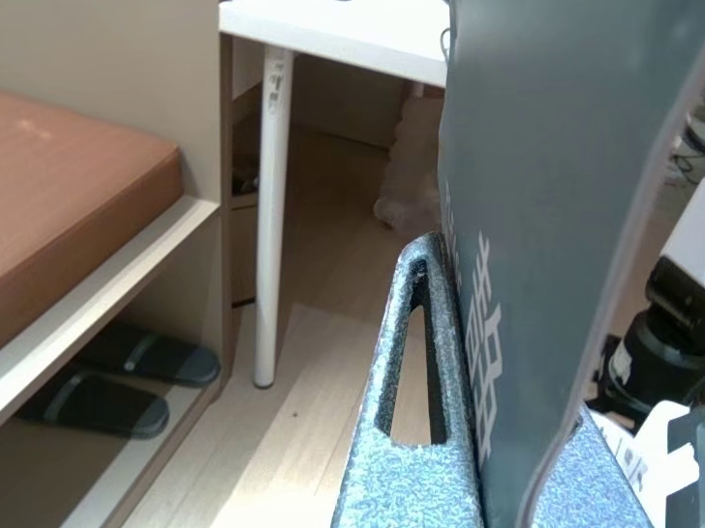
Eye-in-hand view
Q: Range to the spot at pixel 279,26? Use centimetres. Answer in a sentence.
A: Along the camera's viewing axis, the spot at pixel 279,26 is 79.4 centimetres out.
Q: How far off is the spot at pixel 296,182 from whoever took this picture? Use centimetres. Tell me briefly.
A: The spot at pixel 296,182 sits 185.0 centimetres from the camera.
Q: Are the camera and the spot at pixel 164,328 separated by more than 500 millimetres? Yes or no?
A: Yes.
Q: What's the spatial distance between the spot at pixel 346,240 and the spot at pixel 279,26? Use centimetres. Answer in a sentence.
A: In the real scene, the spot at pixel 346,240 and the spot at pixel 279,26 are separated by 90.5 centimetres, point to point.
